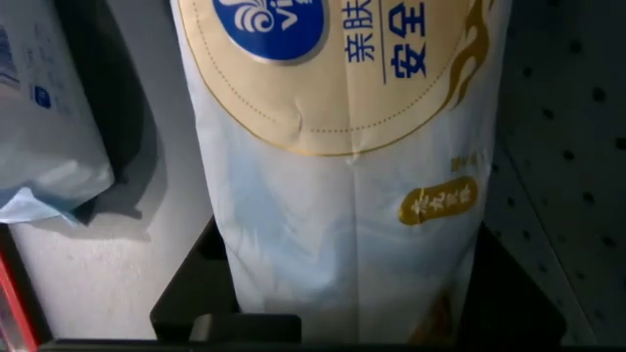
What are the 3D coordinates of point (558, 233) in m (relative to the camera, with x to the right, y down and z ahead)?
(0.160, 0.036, 0.203)

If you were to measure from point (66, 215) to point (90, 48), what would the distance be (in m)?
0.107

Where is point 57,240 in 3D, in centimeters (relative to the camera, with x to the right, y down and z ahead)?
(-14.5, 3.8, 19.4)

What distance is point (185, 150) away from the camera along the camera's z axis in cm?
21.2

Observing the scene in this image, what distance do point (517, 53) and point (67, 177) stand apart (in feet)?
0.830

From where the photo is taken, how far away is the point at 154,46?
213 millimetres

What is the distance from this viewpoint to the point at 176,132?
212 millimetres

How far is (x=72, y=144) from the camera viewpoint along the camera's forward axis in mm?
160

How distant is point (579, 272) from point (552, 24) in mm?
147

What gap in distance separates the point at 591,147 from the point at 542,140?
0.024m

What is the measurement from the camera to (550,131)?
188 millimetres

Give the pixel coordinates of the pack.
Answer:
(341, 196)

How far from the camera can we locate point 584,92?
167 millimetres

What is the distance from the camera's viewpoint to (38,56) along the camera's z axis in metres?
0.152

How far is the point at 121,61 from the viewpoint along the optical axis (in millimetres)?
212
